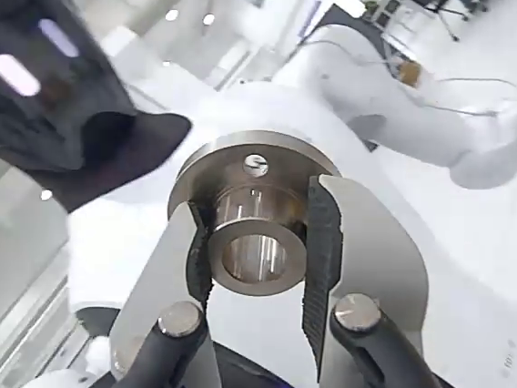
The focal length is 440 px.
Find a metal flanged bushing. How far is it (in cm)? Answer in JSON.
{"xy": [248, 181], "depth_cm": 13.4}
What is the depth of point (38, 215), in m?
5.104
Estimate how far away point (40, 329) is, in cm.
542.1
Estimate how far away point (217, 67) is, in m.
6.327
